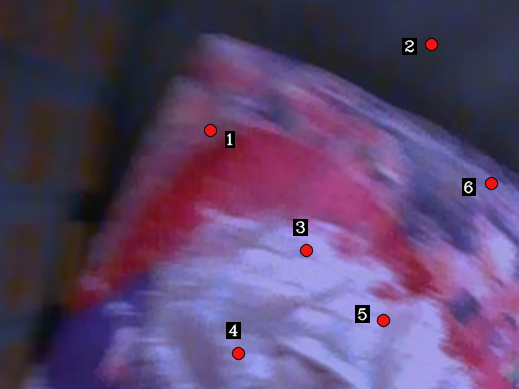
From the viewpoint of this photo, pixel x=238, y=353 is 19.2 cm away.
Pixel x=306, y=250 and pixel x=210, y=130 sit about 4.1 cm from each other.
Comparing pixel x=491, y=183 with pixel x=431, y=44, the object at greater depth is pixel x=431, y=44.
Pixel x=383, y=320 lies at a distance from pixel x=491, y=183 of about 4.2 cm.
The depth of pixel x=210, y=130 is 20.7 cm.
